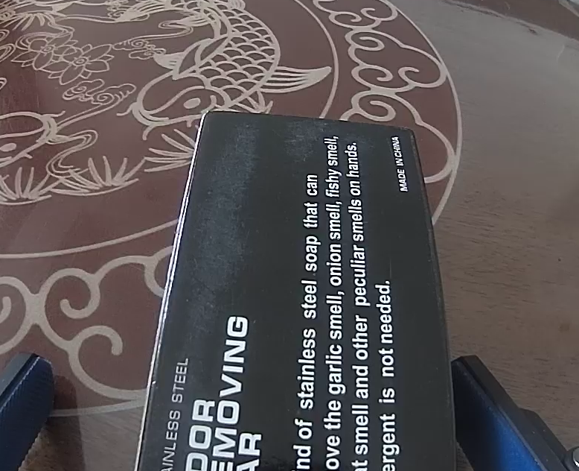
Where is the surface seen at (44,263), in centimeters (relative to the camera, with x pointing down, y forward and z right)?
(0.9, 12.7, -7.5)

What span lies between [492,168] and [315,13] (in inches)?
4.93

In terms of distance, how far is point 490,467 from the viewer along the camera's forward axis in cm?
8.7

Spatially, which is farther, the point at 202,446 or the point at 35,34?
the point at 35,34

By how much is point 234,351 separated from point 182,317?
0.01 m

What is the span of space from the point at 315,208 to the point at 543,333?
0.09 metres

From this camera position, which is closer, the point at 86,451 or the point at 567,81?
the point at 86,451

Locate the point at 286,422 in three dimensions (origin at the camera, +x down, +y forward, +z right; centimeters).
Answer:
(3.5, 8.2, 0.0)

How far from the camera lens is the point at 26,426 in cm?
8.9

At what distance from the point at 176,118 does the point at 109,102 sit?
0.103ft

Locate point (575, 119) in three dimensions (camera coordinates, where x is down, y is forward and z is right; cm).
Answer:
(-5.7, 19.5, 14.7)

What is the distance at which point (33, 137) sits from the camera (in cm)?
15.8

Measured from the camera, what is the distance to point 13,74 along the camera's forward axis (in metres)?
0.18

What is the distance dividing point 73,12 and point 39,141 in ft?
0.36

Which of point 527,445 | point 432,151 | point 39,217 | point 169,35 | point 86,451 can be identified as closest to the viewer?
point 527,445

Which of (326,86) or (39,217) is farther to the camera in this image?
(326,86)

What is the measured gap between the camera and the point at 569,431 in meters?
0.11

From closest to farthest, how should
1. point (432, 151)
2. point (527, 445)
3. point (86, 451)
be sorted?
1. point (527, 445)
2. point (86, 451)
3. point (432, 151)

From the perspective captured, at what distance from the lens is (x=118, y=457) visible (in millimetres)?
99

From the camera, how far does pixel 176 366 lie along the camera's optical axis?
86mm

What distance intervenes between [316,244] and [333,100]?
0.303 ft

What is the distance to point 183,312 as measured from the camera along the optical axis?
0.09m

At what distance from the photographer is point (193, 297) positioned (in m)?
0.10
